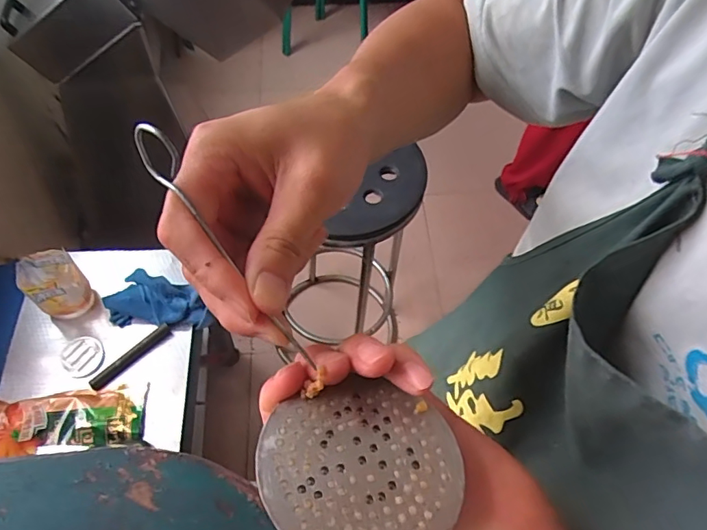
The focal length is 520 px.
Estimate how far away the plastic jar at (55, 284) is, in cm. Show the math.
Opposite edges: (16, 284), (90, 284)
Real span: about 15.6 cm
Span in the image = 90 - 16 = 74 px
Distance from the camera = focal length * real span / span in the image = 520 * 15.6 / 74 = 109.6 cm
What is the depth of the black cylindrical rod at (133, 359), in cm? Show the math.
Opposite edges: (90, 388), (170, 327)
Real span: about 20.0 cm
Span in the image = sqrt((170 - 90)^2 + (388 - 327)^2) = 101 px
Distance from the camera = focal length * real span / span in the image = 520 * 20.0 / 101 = 103.0 cm
